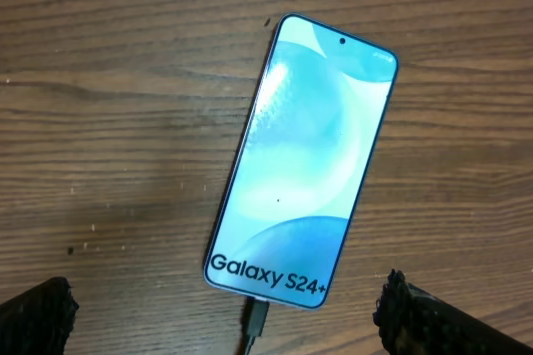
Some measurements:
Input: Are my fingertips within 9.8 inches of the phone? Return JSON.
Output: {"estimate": true}
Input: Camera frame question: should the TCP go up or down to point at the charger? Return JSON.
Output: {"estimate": "down"}
